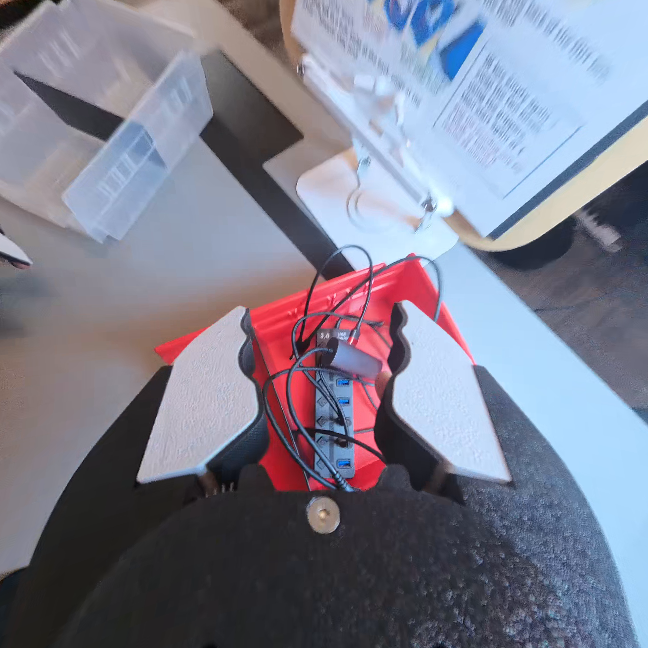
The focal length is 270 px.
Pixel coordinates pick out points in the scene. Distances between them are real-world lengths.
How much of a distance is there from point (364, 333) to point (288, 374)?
151 mm

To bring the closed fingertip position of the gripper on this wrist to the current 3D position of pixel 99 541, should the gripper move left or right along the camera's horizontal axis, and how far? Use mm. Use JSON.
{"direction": "left", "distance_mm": 40}

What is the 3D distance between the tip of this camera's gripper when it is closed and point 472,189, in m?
0.173

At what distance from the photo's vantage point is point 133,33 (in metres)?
0.396

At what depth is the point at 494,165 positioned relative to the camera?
202 mm

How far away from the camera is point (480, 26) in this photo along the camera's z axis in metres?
0.175

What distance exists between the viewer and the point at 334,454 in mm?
305

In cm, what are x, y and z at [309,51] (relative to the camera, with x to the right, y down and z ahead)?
(-1.4, -26.9, 26.8)

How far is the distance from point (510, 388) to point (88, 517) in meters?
0.426

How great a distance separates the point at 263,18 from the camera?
152.6 cm

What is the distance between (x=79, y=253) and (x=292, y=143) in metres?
0.361

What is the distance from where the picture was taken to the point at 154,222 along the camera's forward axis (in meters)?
0.406

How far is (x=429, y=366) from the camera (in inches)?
3.50

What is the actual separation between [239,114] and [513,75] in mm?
432

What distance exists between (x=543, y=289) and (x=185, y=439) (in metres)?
1.491

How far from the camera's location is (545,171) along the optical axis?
183 mm

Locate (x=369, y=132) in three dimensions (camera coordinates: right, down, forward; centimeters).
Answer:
(4.2, -17.9, 25.4)

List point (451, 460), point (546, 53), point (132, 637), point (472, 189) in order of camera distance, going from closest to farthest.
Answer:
point (132, 637) → point (451, 460) → point (546, 53) → point (472, 189)

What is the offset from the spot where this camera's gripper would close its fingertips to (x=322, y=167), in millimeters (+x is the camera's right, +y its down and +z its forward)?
(-2, -241, 288)

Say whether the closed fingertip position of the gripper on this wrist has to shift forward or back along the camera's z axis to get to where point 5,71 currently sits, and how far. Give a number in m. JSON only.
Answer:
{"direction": "forward", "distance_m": 0.210}

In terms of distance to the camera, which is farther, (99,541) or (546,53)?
(546,53)

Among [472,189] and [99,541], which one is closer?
[99,541]

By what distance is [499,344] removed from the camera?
1.224 feet

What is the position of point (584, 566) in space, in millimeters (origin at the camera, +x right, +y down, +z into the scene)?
(44, 41, 47)

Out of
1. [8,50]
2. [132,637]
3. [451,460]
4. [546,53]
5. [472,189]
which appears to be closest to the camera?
[132,637]

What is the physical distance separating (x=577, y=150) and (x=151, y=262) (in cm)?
46.2

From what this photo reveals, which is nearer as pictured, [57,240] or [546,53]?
[546,53]
